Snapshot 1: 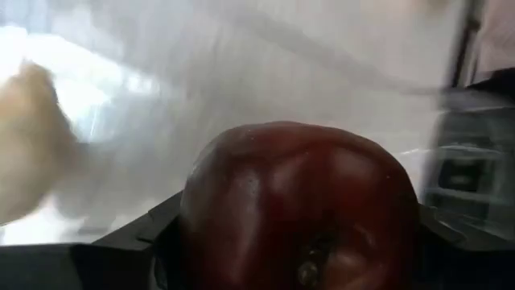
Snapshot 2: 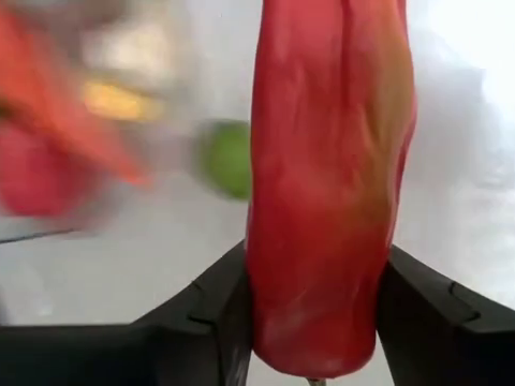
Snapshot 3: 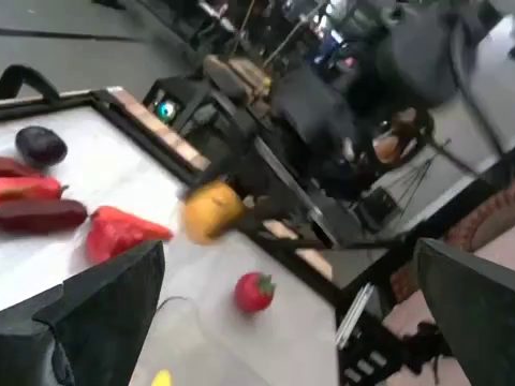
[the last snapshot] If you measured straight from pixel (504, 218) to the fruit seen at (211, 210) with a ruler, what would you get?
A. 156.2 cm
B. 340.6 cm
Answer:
B
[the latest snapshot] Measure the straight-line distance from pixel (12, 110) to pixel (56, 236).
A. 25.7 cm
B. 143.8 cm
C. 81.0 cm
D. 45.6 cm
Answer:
A
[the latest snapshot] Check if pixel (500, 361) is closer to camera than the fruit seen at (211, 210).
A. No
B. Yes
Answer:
B
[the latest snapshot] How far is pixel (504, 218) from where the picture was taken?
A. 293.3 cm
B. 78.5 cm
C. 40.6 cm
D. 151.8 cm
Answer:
A
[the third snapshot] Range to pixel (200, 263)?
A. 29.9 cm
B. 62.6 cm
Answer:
B
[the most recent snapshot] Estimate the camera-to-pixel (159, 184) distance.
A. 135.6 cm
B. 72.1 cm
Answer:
B
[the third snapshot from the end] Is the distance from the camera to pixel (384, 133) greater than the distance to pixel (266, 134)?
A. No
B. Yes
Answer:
B
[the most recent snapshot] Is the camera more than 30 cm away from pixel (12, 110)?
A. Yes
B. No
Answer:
A
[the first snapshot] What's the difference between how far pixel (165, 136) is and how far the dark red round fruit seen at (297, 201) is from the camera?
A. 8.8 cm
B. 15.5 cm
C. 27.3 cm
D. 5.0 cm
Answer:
A
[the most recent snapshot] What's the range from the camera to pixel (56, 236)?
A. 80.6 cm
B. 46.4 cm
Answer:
B
